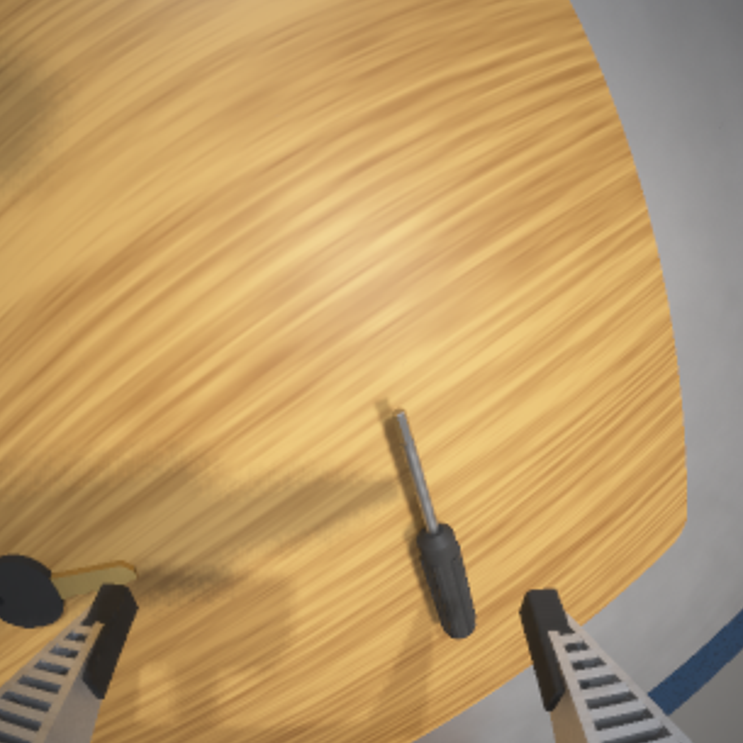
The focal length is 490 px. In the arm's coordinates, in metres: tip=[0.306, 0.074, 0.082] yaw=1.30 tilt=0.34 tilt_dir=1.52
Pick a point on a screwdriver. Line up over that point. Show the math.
Screwdriver: at (437, 546)
Going straight down, the gripper lands at: (288, 519)
Offset right in the image ≈ 0.043 m
Offset up in the image ≈ -0.014 m
Image right, in the arm's axes = (cos(yaw), sin(yaw)) = (cos(1.30), sin(1.30)) = (0.267, 0.964)
Image up, in the arm's axes = (-sin(yaw), cos(yaw)) = (-0.964, 0.267)
Move = offset right * image right + offset up * image up = 0.043 * (0.267, 0.964) + (-0.014) * (-0.964, 0.267) = (0.025, 0.038) m
Goal = tip + move = (0.306, 0.074) + (0.025, 0.038) = (0.331, 0.112) m
Length of the move = sqrt(0.025^2 + 0.038^2) = 0.045 m
Lined up already (within 0.02 m)? 0.045 >= 0.02, so no
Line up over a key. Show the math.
Key: at (42, 588)
Going straight down, the gripper lands at: (288, 519)
Offset right in the image ≈ -0.079 m
Offset up in the image ≈ -0.008 m
Image right, in the arm's axes = (cos(yaw), sin(yaw)) = (cos(1.30), sin(1.30)) = (0.267, 0.964)
Image up, in the arm's axes = (-sin(yaw), cos(yaw)) = (-0.964, 0.267)
Move = offset right * image right + offset up * image up = -0.079 * (0.267, 0.964) + (-0.008) * (-0.964, 0.267) = (-0.013, -0.078) m
Goal = tip + move = (0.306, 0.074) + (-0.013, -0.078) = (0.293, -0.004) m
Length of the move = sqrt((-0.013)^2 + (-0.078)^2) = 0.079 m
Lined up already (within 0.02 m)? 0.079 >= 0.02, so no
